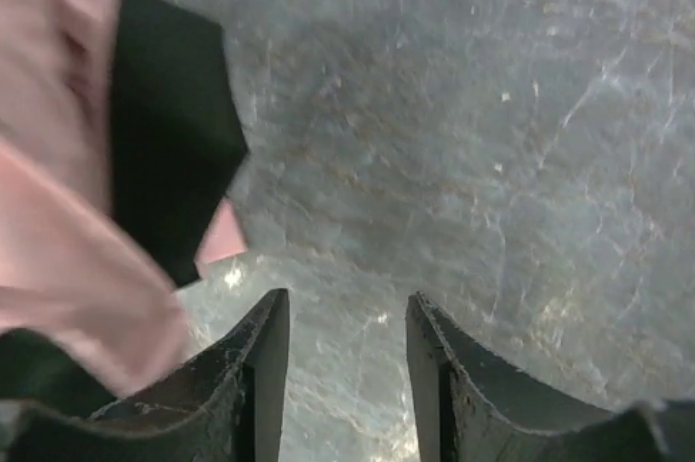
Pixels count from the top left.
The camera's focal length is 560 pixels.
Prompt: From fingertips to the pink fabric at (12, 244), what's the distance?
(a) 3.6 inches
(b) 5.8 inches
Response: a

